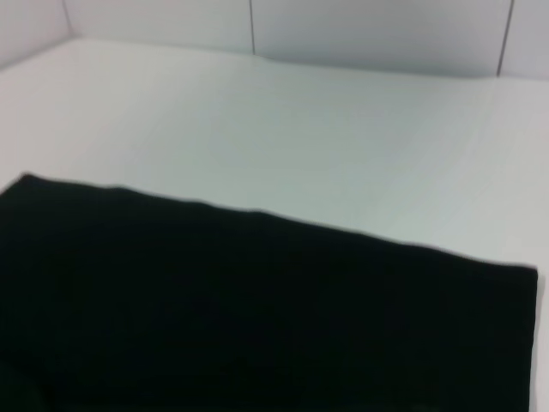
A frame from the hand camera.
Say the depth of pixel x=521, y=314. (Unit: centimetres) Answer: Looks like 38.5 centimetres.
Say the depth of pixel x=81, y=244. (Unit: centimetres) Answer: Looks like 48.0 centimetres.
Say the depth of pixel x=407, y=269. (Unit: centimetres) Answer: Looks like 42.9 centimetres.
